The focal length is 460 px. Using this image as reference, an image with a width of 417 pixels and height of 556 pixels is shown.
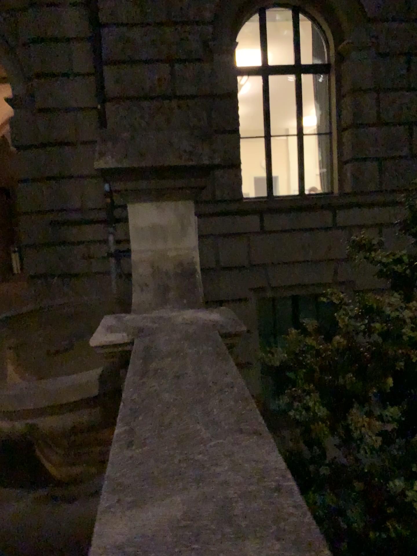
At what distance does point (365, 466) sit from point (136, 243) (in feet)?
5.60

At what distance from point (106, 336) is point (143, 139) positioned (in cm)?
140

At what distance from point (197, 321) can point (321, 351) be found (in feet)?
1.92

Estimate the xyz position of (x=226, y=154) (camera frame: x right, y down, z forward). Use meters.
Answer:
(0.11, -0.70, 2.76)

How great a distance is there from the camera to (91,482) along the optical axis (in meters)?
2.72

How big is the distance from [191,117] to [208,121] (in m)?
0.17

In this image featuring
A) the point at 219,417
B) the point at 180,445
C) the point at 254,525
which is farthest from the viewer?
the point at 219,417

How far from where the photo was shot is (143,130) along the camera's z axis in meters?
2.96

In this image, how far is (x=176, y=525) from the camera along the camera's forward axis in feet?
2.30

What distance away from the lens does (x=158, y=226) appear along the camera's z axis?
2.83m

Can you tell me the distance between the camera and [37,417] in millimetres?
2283

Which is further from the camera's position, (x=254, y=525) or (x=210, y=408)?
(x=210, y=408)

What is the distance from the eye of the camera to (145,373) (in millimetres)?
1420

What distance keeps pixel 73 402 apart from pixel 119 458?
1.41 metres

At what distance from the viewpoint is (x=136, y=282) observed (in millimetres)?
2709

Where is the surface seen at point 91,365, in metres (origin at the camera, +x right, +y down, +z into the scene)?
(-0.59, 0.47, 2.35)

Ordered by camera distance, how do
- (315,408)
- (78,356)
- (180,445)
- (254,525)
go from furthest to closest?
(78,356)
(315,408)
(180,445)
(254,525)

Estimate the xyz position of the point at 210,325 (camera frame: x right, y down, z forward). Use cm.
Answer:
(1, 22, 191)

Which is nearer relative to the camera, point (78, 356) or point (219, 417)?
point (219, 417)

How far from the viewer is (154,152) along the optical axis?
2.76m

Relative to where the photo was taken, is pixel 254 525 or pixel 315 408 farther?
pixel 315 408

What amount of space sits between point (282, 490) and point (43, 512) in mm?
2156

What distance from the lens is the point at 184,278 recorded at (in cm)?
272
